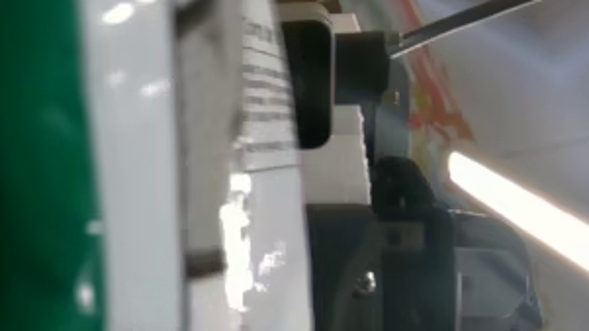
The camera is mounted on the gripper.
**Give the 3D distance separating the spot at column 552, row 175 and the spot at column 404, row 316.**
roughly 2.92 m

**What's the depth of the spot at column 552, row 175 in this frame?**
roughly 2.93 m

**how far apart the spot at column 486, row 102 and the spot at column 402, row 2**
roughly 0.60 m

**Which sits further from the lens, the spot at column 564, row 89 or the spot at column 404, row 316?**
the spot at column 564, row 89

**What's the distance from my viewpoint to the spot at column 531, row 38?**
roughly 3.19 m

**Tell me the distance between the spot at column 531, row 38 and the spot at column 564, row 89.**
roughly 0.29 m

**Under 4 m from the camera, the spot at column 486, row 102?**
yep

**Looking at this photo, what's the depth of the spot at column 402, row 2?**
roughly 3.11 m

